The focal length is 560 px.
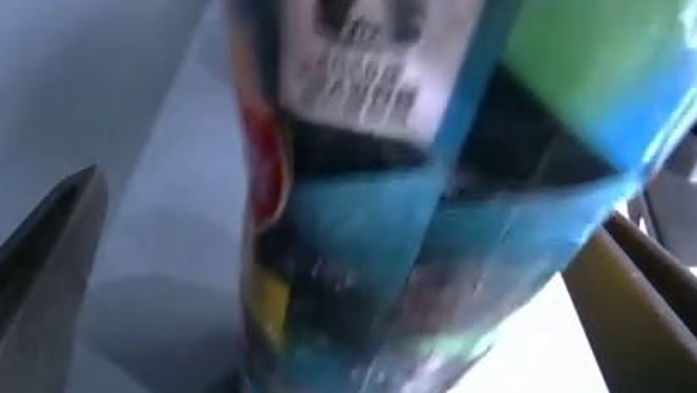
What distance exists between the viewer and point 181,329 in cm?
21.7

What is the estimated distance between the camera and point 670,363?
0.293 feet

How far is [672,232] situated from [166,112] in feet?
1.237

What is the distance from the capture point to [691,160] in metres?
0.479

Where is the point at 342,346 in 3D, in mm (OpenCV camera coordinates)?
(-1, 26, 97)

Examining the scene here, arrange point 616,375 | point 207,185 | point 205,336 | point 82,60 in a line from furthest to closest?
point 82,60 > point 207,185 > point 205,336 > point 616,375

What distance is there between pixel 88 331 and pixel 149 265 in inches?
1.46

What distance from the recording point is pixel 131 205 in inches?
9.97

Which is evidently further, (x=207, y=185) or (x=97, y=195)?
(x=207, y=185)

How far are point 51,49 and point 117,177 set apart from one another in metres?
0.118

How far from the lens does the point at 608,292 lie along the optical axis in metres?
0.105

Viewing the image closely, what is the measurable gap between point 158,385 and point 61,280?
0.124 m

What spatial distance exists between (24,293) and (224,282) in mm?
152

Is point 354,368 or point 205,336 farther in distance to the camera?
point 205,336

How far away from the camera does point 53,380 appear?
0.090 m

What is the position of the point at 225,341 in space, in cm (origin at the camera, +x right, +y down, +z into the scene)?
(-4.9, 5.8, 21.6)

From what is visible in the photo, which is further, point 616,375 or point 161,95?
point 161,95

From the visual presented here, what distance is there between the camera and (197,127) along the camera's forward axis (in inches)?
11.40

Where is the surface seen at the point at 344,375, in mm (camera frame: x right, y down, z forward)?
(-1, 34, 105)

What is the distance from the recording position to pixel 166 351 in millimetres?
211

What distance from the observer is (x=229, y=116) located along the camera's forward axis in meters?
0.297

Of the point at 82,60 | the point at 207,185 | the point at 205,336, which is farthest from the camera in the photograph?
the point at 82,60

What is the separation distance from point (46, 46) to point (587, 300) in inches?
13.02
